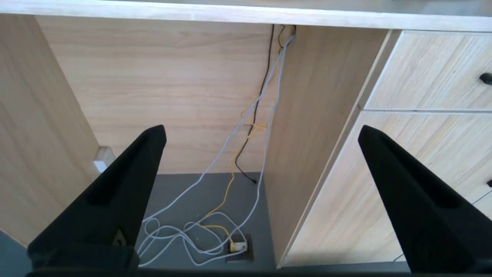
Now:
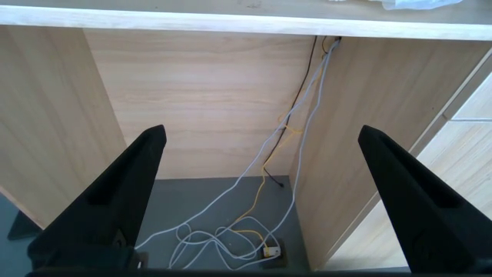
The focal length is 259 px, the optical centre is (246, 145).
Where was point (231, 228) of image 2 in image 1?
[199, 223]
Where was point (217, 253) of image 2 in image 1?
[184, 248]
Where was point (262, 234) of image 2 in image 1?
[228, 229]
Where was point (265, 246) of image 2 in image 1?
[231, 241]
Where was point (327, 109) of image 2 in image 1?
[286, 104]
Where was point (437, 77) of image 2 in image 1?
[354, 67]
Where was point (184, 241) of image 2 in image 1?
[151, 236]
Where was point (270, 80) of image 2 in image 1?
[233, 75]
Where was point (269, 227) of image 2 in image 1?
[237, 222]
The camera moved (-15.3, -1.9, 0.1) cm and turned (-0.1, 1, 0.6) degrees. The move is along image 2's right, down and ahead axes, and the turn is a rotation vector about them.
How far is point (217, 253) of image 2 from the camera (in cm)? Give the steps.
Same point in image 1: (184, 248)
Lens distortion: small
Without the rotation = (184, 248) rotated by (0.1, -1, -0.6) degrees = (180, 249)
Shift in x = 180 − 217 = -37 px
Pixels from centre = 180 − 246 = -66 px
Depth = (focal length × move right − pixels from centre × move ahead) ÷ shift = (259 × (-15.3) − (-66) × 0.1) ÷ (-37) = (-3962.7 − (-6.6)) ÷ (-37) = -3956.1 ÷ (-37) = 106.9 cm
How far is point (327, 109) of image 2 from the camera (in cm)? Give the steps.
Same point in image 1: (286, 104)
Lens distortion: small
Without the rotation = (286, 104) rotated by (0.1, -1, -0.6) degrees = (281, 103)
Shift in x = 281 − 327 = -46 px
Pixels from centre = 281 − 246 = 35 px
Depth = (focal length × move right − pixels from centre × move ahead) ÷ shift = (259 × (-15.3) − 35 × 0.1) ÷ (-46) = (-3962.7 − 3.5) ÷ (-46) = -3966.2 ÷ (-46) = 86.2 cm
